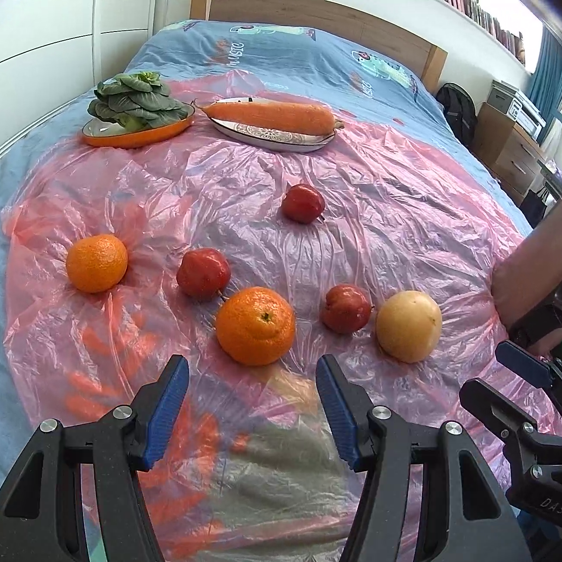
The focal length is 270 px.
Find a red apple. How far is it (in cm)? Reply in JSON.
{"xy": [345, 308], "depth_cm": 15.6}
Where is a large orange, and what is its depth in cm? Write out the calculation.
Position in the image: (255, 326)
Edges: (227, 355), (284, 298)
Size in the image = sqrt((284 - 227)^2 + (355 - 298)^2) = 81 px
True size ≈ 4.4 cm
Depth = focal length * true size / size in the image = 270 * 4.4 / 81 = 14.7 cm
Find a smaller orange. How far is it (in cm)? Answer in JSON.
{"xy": [96, 263], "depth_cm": 14.8}
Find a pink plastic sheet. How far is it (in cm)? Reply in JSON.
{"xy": [378, 225], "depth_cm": 22.4}
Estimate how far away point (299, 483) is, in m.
0.112
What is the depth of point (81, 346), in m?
0.131
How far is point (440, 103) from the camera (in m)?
0.995
